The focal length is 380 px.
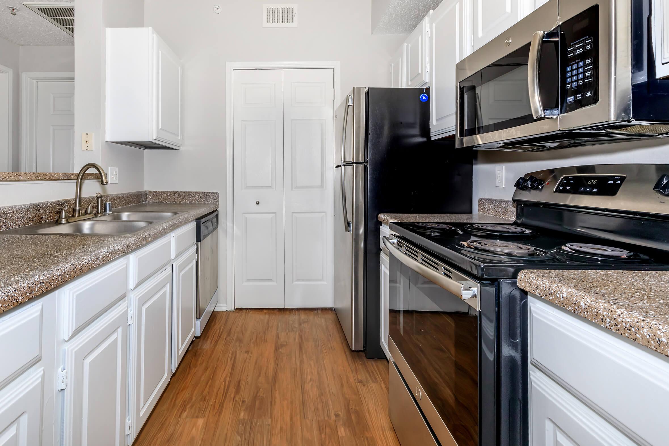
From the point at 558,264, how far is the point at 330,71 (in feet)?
9.29

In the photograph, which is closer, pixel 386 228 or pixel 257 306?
pixel 386 228

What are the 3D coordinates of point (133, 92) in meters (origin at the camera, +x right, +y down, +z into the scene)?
(-1.35, -0.87, 2.53)

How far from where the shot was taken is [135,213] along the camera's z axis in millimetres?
2362

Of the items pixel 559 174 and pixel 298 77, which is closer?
pixel 559 174

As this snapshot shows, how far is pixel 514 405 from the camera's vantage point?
2.86ft

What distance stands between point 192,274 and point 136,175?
1225 mm

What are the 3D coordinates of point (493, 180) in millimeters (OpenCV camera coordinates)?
(897, -240, 2115)

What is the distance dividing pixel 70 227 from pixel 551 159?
2237 millimetres

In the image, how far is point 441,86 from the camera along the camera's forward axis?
2.01 meters

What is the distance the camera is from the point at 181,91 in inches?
124

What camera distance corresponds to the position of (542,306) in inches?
32.0

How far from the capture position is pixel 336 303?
10.1ft

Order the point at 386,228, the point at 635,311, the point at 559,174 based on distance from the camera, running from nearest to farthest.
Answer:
the point at 635,311 → the point at 559,174 → the point at 386,228

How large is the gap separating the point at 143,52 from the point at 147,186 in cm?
117

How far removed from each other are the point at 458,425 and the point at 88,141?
2.66 metres

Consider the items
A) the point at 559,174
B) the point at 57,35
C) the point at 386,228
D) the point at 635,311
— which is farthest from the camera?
the point at 57,35

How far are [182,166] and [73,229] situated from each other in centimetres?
153

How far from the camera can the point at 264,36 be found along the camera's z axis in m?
3.24

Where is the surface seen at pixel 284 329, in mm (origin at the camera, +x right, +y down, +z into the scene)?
(-381, 806, 2850)

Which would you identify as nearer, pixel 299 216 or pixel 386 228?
pixel 386 228

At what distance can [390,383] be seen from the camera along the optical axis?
1693 mm

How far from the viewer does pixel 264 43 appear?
3236 millimetres
